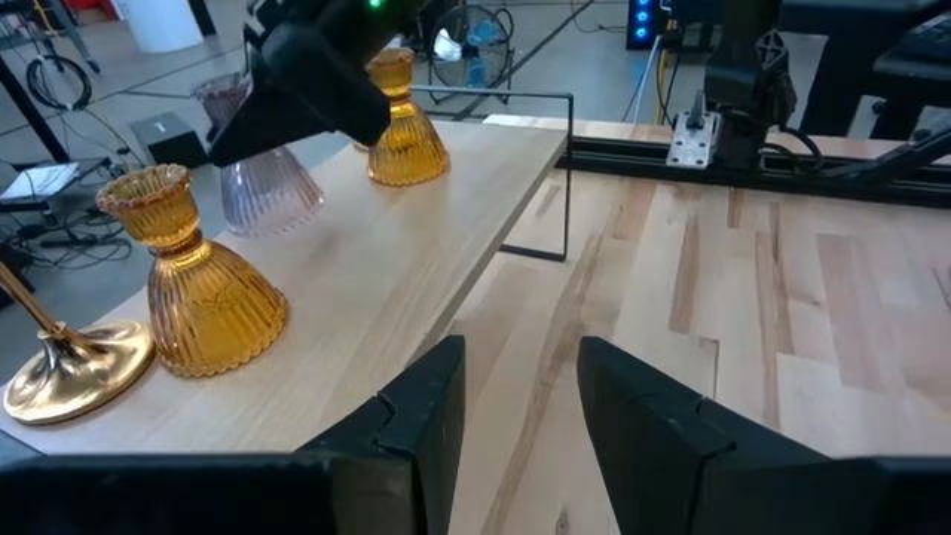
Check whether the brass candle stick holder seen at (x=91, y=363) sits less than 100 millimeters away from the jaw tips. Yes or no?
no
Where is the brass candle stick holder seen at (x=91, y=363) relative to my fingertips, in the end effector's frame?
204 millimeters to the left, then 68 millimeters down, then 110 millimeters forward
